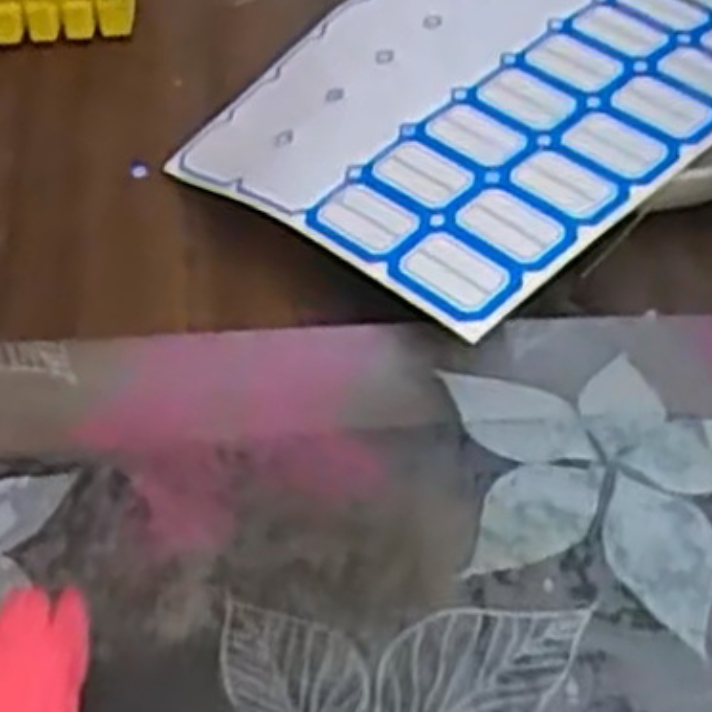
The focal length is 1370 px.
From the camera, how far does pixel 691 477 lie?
30.1 cm

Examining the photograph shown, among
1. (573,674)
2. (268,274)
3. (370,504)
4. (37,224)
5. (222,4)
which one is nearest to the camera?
(573,674)

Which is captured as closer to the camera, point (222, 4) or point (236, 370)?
point (236, 370)

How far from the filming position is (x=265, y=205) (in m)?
0.345

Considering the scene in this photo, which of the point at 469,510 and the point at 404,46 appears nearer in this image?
the point at 469,510

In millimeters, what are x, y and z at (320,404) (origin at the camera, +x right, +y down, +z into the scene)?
(-8, 11, 317)

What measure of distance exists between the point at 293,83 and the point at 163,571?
155mm

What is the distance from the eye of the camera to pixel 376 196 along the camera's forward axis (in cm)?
33.8

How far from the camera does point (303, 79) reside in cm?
38.0

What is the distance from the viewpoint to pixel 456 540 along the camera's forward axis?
0.289m

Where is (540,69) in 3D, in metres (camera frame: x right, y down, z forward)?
(0.050, -0.077, 0.365)

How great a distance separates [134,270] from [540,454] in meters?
0.119

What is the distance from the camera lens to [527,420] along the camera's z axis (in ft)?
1.023

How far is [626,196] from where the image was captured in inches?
12.87

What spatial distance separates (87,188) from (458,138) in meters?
0.108

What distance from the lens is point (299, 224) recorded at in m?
0.336

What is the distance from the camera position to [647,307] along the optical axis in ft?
1.125

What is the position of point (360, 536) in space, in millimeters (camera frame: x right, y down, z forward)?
(1, 38, 290)

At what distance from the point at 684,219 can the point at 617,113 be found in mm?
34

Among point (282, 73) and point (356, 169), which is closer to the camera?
point (356, 169)

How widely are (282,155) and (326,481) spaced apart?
3.86 inches

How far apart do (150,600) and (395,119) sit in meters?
0.143

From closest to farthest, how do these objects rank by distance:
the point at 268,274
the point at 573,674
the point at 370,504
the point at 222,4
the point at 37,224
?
the point at 573,674 → the point at 370,504 → the point at 268,274 → the point at 37,224 → the point at 222,4
